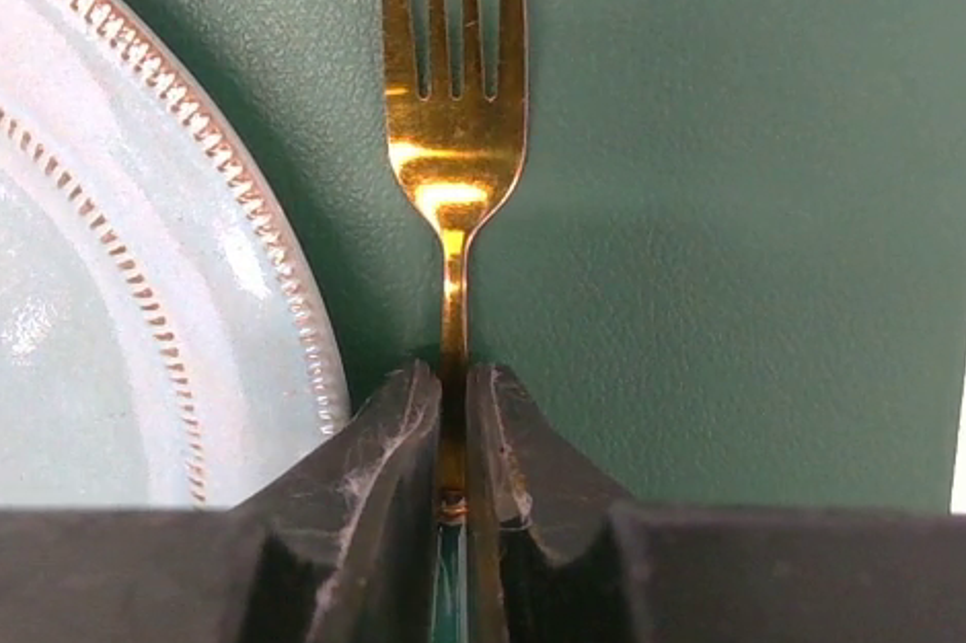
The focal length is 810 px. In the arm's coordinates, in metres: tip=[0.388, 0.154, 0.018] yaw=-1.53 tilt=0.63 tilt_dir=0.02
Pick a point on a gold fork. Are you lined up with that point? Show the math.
Gold fork: pixel (457, 138)
Going straight down, the gripper lands at: (454, 369)
Offset right in the image ~ 0.001 m
Offset up in the image ~ 0.044 m
Image right, in the arm's axes = (cos(yaw), sin(yaw)) = (cos(-1.53), sin(-1.53)) = (0.041, -0.999)
Image up, in the arm's axes = (-sin(yaw), cos(yaw)) = (0.999, 0.041)
Move = offset right * image right + offset up * image up = 0.001 * (0.041, -0.999) + 0.044 * (0.999, 0.041) = (0.044, 0.001) m
Target = tip + move = (0.388, 0.154) + (0.044, 0.001) = (0.432, 0.155) m
Length of the move = sqrt(0.044**2 + 0.001**2) = 0.044 m
Lined up (within 0.02 m)? 0.044 >= 0.02, so no
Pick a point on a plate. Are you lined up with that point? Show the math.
Plate: pixel (68, 305)
Going straight down, the gripper lands at: (454, 369)
Offset right in the image ~ -0.066 m
Offset up in the image ~ 0.015 m
Image right, in the arm's axes = (cos(yaw), sin(yaw)) = (cos(-1.53), sin(-1.53)) = (0.041, -0.999)
Image up, in the arm's axes = (-sin(yaw), cos(yaw)) = (0.999, 0.041)
Move = offset right * image right + offset up * image up = -0.066 * (0.041, -0.999) + 0.015 * (0.999, 0.041) = (0.012, 0.067) m
Target = tip + move = (0.388, 0.154) + (0.012, 0.067) = (0.400, 0.221) m
Length of the move = sqrt(0.012**2 + 0.067**2) = 0.068 m
Lined up (within 0.02 m)? 0.068 >= 0.02, so no
